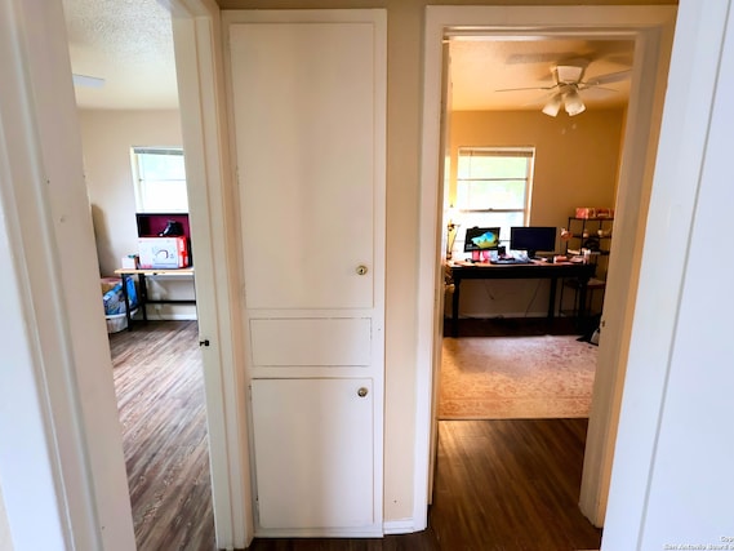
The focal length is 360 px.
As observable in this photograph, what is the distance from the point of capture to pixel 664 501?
1.75 feet

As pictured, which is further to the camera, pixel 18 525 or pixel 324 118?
pixel 324 118

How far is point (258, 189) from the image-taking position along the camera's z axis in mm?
1394

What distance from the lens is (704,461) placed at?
1.64ft

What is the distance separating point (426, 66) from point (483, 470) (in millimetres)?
2118

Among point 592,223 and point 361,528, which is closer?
point 361,528

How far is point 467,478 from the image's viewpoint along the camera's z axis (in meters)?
2.05

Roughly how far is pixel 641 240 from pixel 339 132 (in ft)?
4.30

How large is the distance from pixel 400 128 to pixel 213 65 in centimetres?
71

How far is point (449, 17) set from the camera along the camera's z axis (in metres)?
1.31

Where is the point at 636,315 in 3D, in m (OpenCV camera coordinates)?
(0.41, 0.06, 0.55)

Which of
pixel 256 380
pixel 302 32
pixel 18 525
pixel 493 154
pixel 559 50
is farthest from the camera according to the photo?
pixel 493 154

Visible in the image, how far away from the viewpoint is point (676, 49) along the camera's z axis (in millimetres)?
494

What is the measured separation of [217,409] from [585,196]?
4.81 metres

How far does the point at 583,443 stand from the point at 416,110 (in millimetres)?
2321

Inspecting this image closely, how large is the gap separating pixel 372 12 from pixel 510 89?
101 inches

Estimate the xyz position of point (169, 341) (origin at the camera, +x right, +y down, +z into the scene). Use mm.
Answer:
(-2169, 724, 3897)

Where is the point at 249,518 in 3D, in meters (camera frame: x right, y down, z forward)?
(-0.54, 1.11, 1.63)

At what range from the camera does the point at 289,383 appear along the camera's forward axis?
5.06ft

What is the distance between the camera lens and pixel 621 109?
168 inches

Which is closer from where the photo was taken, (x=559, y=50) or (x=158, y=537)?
(x=158, y=537)

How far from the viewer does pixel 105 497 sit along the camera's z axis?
0.55 metres

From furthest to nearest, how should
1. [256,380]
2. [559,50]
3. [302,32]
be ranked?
[559,50], [256,380], [302,32]
